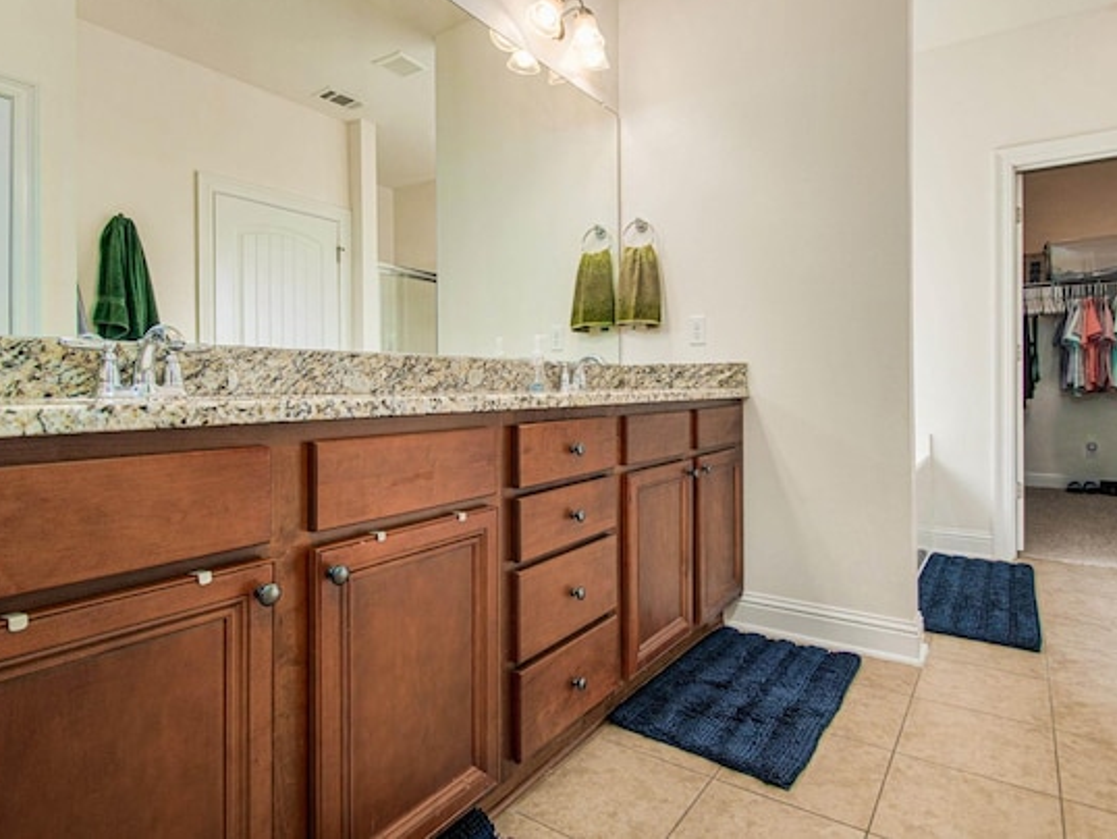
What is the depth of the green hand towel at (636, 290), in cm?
240.6
